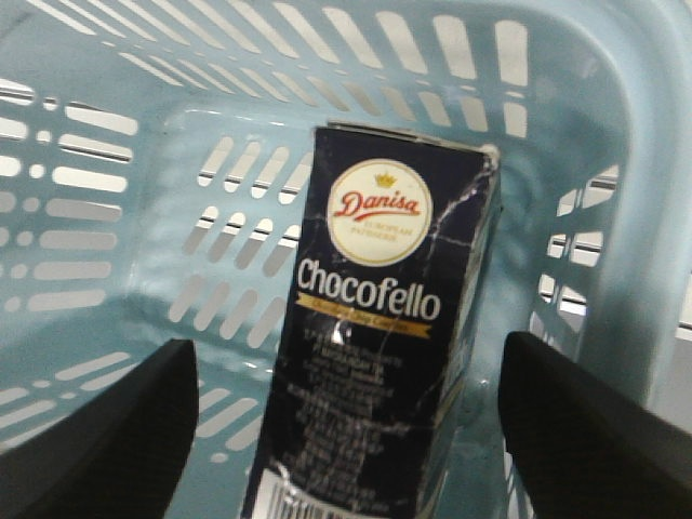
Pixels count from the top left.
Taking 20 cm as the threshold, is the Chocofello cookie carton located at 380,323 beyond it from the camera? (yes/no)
no
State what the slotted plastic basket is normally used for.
It is normally used for holding, storing or carrying items.
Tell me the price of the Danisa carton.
Can't tell from the photo
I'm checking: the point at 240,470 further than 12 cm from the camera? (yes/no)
yes
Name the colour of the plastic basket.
Light blue
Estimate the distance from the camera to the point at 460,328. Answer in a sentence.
Its depth is about 11.1 cm.
